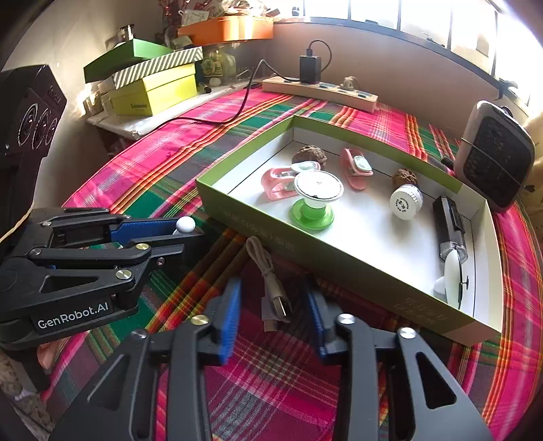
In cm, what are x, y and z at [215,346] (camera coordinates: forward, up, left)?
(6.6, -4.3, 2.0)

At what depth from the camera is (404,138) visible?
26.3 centimetres

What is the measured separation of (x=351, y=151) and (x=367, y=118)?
188 millimetres

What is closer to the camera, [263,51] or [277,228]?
[277,228]

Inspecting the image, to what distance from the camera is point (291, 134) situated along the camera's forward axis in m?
0.224

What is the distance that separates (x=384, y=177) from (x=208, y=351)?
21.2 cm

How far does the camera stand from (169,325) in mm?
110

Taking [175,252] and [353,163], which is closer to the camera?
[175,252]

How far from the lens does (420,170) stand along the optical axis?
16.4cm

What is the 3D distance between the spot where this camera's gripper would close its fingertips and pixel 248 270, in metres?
0.018

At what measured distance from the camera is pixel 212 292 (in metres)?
0.125

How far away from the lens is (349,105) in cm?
34.0

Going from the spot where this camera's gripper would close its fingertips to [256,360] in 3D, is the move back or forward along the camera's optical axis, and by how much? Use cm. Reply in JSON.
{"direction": "back", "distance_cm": 3.0}

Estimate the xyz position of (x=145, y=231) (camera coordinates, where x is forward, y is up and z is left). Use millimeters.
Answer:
(124, -2, 84)

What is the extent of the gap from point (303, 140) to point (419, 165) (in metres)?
0.133

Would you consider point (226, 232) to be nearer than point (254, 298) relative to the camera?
No

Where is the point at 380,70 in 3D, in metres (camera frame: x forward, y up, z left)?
(0.367, 0.409, -0.287)

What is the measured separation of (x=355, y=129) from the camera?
26.5 centimetres

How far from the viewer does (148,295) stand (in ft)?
0.401

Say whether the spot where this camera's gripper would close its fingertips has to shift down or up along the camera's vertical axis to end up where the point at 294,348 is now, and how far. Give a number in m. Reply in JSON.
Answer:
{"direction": "down", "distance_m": 0.031}

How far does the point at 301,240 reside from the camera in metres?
0.111

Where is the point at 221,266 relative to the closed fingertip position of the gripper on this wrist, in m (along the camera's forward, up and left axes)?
(0.008, 0.010, 0.034)

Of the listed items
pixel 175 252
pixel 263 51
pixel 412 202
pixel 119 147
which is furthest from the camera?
pixel 119 147

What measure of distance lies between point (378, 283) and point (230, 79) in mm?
605

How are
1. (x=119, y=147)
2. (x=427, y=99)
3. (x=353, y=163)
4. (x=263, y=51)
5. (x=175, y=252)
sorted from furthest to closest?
1. (x=119, y=147)
2. (x=263, y=51)
3. (x=427, y=99)
4. (x=353, y=163)
5. (x=175, y=252)

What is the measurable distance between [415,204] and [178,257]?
0.567 feet

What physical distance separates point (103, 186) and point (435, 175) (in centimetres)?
39.1
